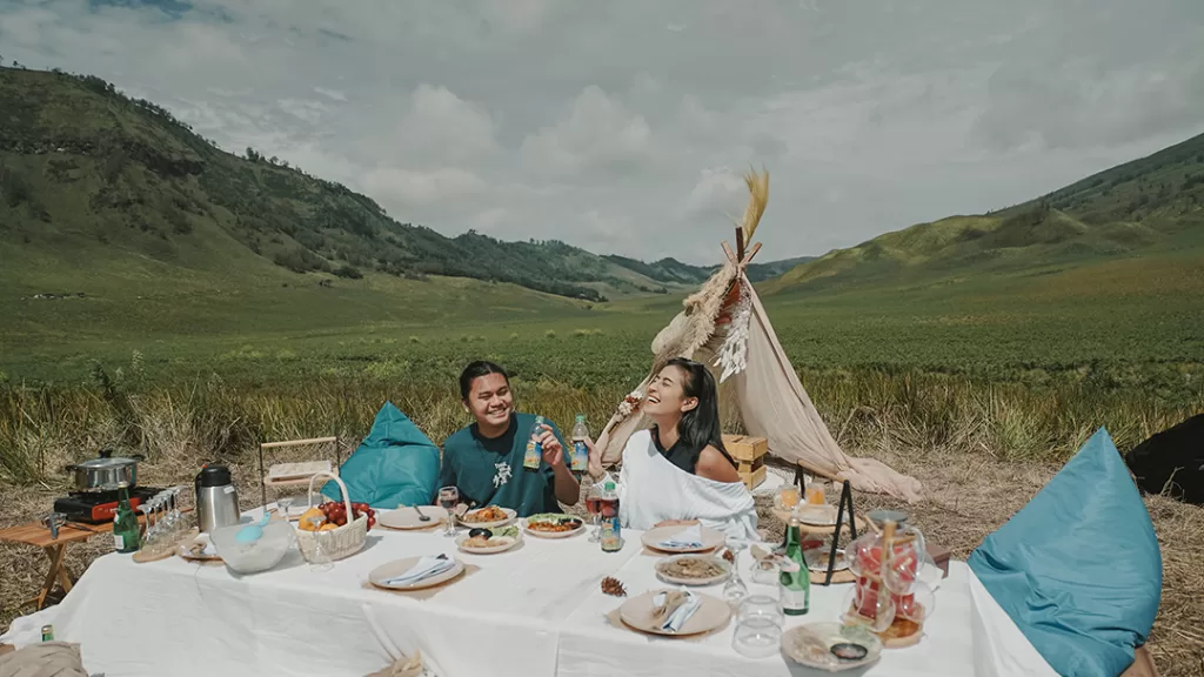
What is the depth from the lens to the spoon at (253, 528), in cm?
275.8
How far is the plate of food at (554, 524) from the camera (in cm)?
323.2
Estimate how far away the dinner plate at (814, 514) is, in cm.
286.6
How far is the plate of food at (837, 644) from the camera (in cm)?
201.4
